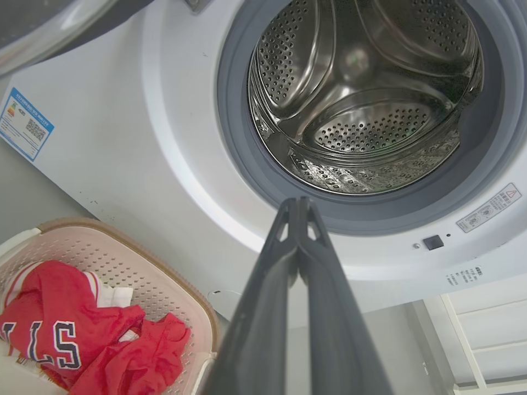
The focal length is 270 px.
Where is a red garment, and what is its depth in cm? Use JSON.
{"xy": [61, 331], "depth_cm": 32.5}
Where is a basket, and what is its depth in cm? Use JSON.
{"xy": [81, 242], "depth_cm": 37.3}
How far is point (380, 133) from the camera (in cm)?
73.0
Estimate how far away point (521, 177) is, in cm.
31.5
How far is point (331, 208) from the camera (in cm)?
42.3
